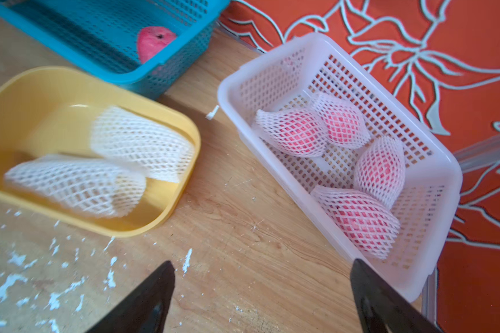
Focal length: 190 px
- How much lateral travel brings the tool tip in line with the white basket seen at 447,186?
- Right 29.1 centimetres.
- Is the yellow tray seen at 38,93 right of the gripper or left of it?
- Left.
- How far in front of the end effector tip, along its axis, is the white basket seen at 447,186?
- 19.8 centimetres.
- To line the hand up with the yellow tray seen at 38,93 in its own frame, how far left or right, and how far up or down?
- Left 31.6 centimetres and up 4.5 centimetres.
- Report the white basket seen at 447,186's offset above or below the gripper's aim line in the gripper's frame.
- Down 8.4 centimetres.
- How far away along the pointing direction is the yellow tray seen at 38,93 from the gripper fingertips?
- 21.4 centimetres.
